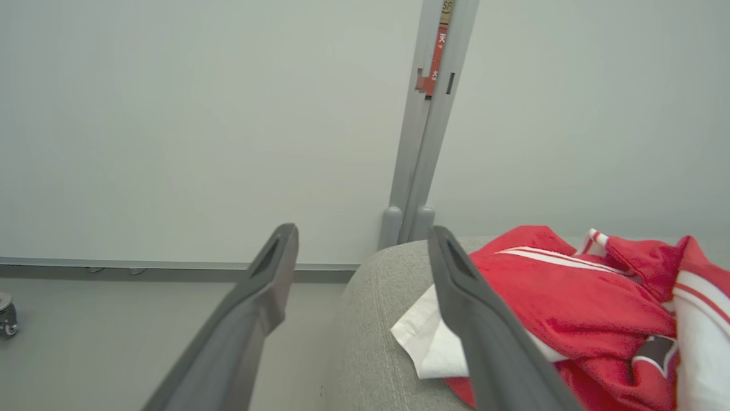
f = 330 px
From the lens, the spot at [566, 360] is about 20 cm away.
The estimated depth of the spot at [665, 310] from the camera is 22 cm.
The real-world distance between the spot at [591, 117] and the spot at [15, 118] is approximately 100 cm.
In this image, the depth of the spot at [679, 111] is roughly 63 cm.
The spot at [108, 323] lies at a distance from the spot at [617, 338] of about 80 cm.
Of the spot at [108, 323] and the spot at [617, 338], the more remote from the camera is the spot at [108, 323].
